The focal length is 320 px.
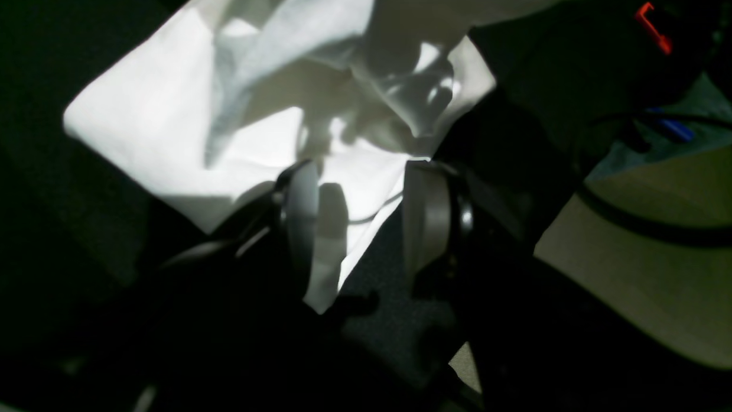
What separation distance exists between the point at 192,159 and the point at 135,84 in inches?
2.27

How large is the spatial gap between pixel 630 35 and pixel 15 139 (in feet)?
1.624

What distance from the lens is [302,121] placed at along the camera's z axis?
21.1cm

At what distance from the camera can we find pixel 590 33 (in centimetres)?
29.7

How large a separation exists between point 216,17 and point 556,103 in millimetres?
271

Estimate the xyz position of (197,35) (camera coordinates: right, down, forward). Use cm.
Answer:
(-10.9, -11.0, 20.8)

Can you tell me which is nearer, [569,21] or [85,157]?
[85,157]

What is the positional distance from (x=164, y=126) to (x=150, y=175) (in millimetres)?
32

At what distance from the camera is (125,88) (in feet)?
0.632

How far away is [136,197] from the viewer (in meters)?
0.189

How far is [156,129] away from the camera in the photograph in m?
0.193

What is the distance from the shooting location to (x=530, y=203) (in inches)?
9.77

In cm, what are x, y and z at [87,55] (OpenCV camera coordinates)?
(-16.9, -9.2, 19.4)

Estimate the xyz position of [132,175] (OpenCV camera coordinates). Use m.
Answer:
(-0.136, -0.018, 0.187)

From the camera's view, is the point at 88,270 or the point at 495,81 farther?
the point at 495,81

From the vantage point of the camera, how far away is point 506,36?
0.272 m

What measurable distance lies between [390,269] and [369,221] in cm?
3.7

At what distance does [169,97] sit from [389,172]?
0.477ft

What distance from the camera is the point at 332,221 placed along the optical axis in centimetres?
20.3

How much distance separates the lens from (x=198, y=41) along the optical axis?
0.680ft
